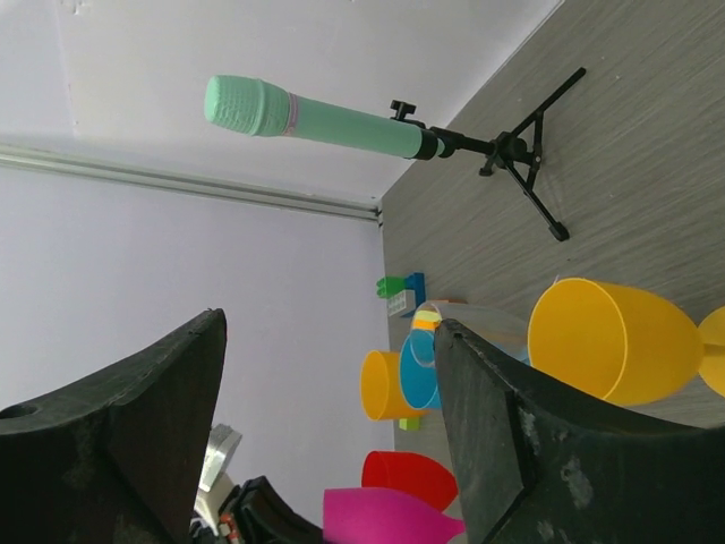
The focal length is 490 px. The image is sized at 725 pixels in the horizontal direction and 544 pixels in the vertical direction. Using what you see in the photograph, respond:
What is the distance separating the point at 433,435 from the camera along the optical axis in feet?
2.500

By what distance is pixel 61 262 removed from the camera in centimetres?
82.0

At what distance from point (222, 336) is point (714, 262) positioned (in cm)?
41.8

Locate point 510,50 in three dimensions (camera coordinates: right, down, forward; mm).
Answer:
(204, -307, 689)

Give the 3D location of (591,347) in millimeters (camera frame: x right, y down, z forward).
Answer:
(163, 54, 356)

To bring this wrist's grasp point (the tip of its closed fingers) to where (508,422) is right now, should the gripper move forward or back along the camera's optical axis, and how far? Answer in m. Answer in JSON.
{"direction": "back", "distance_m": 0.061}

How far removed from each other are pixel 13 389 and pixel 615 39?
0.939m

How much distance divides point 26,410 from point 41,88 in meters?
0.833

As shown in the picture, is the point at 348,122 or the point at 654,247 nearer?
the point at 348,122

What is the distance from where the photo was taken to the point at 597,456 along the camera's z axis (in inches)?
2.30

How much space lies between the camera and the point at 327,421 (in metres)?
0.926

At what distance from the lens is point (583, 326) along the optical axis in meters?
0.357

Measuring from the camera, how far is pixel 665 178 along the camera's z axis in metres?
0.454

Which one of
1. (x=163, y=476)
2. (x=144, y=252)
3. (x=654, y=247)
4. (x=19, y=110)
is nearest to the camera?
(x=163, y=476)

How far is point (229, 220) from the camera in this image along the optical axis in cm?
97.9

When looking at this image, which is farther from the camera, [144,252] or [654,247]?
[144,252]

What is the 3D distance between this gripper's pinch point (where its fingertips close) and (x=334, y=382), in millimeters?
834

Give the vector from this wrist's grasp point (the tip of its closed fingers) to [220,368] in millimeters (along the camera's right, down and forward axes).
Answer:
(-31, 11, -7)

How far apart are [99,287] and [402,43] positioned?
0.640 metres

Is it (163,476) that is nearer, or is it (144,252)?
(163,476)

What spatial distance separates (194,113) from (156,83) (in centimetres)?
7.9

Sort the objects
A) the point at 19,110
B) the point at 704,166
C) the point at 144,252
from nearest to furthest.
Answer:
the point at 704,166
the point at 19,110
the point at 144,252

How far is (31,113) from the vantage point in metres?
0.765

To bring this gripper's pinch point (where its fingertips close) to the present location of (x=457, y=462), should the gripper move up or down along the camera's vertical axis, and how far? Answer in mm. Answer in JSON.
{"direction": "down", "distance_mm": 30}

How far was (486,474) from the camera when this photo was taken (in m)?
0.100

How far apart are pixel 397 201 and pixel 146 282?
496 millimetres

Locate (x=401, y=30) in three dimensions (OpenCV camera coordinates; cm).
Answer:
(5.2, -32.5, 66.1)
